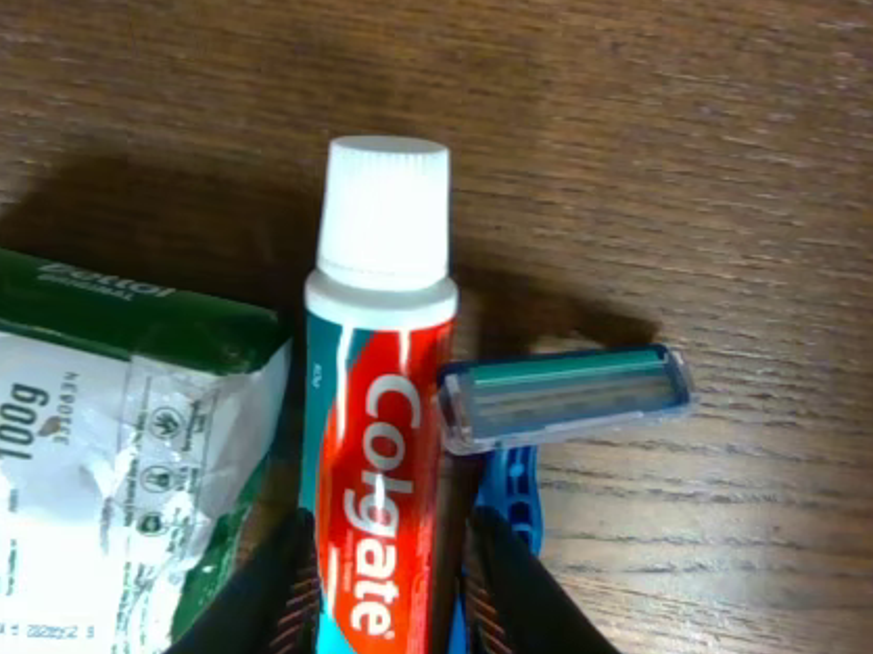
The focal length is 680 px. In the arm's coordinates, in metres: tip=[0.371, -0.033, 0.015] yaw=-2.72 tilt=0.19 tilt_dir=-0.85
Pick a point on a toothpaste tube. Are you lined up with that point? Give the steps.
Toothpaste tube: at (383, 297)
Where the gripper would land: (390, 540)
Error right in the image ≈ -0.001 m
Error up in the image ≈ 0.034 m
Image right, in the arm's axes = (cos(yaw), sin(yaw)) = (cos(-2.72), sin(-2.72)) = (-0.912, -0.409)
Image up, in the arm's axes = (-sin(yaw), cos(yaw)) = (0.409, -0.912)
Move = error right × image right + error up × image up = -0.001 × (-0.912, -0.409) + 0.034 × (0.409, -0.912) = (0.015, -0.031) m
Target = tip + move = (0.371, -0.033) + (0.015, -0.031) = (0.386, -0.064) m
Distance to move = √(0.015² + (-0.031)²) = 0.034 m
Lined up (within 0.02 m)? 0.034 ≥ 0.02, so no
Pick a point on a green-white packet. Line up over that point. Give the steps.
Green-white packet: at (72, 387)
Where the gripper would land: (390, 540)
Error right in the image ≈ -0.041 m
Error up in the image ≈ 0.024 m
Image right, in the arm's axes = (cos(yaw), sin(yaw)) = (cos(-2.72), sin(-2.72)) = (-0.912, -0.409)
Image up, in the arm's axes = (-sin(yaw), cos(yaw)) = (0.409, -0.912)
Move = error right × image right + error up × image up = -0.041 × (-0.912, -0.409) + 0.024 × (0.409, -0.912) = (0.047, -0.005) m
Target = tip + move = (0.371, -0.033) + (0.047, -0.005) = (0.418, -0.038) m
Distance to move = √(0.047² + (-0.005)²) = 0.047 m
Already lined up (within 0.02 m)? 0.047 ≥ 0.02, so no
